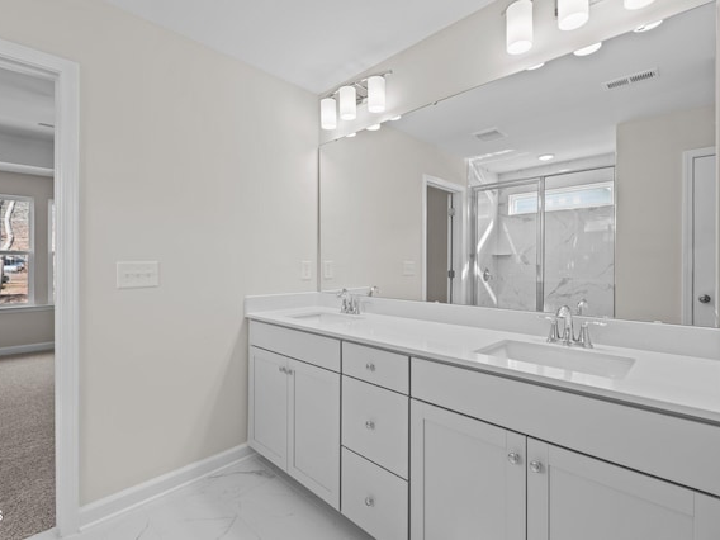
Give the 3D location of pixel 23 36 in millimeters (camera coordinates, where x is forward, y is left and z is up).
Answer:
(1544, 1340, 932)

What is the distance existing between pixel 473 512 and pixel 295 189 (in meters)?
1.99

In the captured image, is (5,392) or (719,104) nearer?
(719,104)

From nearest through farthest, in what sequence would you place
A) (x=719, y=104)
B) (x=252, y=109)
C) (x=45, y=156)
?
(x=719, y=104) < (x=252, y=109) < (x=45, y=156)

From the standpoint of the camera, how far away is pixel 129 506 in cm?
180

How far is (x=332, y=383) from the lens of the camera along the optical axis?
1.66 meters

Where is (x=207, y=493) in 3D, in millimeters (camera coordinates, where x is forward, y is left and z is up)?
(1911, 759, -1113)

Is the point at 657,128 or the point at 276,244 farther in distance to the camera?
the point at 276,244

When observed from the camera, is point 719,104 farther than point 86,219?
No

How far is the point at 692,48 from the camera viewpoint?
1.23m

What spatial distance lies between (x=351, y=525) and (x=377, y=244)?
4.73ft

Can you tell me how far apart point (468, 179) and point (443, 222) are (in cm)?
25

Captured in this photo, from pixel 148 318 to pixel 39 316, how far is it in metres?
4.27

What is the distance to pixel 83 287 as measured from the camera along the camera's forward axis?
1689mm

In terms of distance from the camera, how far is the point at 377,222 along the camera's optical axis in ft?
7.63

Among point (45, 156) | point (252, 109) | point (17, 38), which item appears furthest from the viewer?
point (45, 156)

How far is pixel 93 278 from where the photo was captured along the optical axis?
5.64 feet

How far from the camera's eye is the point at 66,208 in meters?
1.63

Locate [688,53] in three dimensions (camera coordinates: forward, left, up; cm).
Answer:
(124, -109, 71)

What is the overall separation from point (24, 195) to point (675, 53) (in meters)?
6.23

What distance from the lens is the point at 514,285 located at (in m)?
1.70

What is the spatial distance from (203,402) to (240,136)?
151 centimetres

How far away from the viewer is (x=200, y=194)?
2.05 m
